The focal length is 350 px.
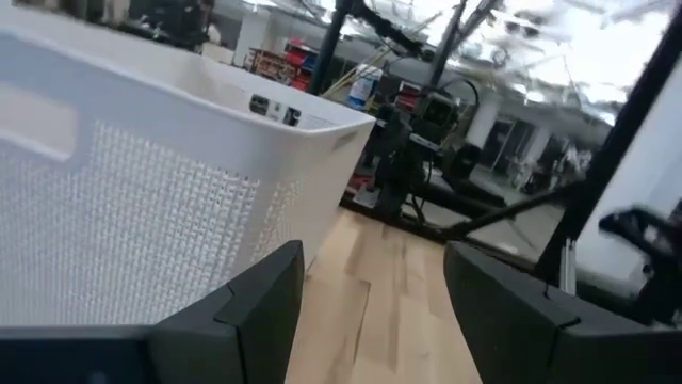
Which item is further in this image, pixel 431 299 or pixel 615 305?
pixel 615 305

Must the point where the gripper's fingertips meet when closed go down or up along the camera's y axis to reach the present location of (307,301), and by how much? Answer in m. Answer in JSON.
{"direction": "down", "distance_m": 0.107}

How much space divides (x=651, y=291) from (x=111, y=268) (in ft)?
3.108

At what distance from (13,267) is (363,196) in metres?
0.633

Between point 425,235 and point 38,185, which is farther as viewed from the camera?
point 425,235

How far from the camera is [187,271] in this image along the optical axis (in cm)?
18.1

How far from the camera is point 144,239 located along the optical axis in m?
0.174

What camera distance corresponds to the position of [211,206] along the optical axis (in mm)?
163

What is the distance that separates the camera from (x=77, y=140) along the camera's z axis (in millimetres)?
166

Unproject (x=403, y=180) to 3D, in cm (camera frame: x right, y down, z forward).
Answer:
(13.2, -3.5, 76.8)

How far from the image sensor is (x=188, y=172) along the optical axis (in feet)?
0.516

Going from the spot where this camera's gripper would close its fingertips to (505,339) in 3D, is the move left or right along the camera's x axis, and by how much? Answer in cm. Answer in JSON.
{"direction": "right", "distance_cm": 2.4}

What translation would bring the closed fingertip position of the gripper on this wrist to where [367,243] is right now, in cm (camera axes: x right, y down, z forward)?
(3.2, 6.6, 51.8)

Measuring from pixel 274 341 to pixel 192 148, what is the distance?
108 millimetres

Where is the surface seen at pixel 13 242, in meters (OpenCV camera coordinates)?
(-0.187, 0.026, 0.193)

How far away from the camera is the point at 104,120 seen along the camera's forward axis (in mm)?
159

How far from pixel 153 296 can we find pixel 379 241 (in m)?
0.494

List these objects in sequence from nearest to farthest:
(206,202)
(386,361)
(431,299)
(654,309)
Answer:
(206,202)
(386,361)
(431,299)
(654,309)

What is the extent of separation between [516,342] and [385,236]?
0.622m

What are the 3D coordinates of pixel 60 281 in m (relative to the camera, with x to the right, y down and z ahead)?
(-0.161, 0.048, 0.193)

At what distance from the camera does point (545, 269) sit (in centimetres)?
74.1

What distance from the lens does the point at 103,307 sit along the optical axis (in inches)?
7.58

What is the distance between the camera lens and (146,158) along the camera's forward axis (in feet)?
0.525

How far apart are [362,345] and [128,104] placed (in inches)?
12.73

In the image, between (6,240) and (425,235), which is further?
(425,235)

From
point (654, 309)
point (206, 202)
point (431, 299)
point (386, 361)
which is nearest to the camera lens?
point (206, 202)

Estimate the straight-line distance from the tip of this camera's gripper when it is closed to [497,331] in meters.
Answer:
0.042
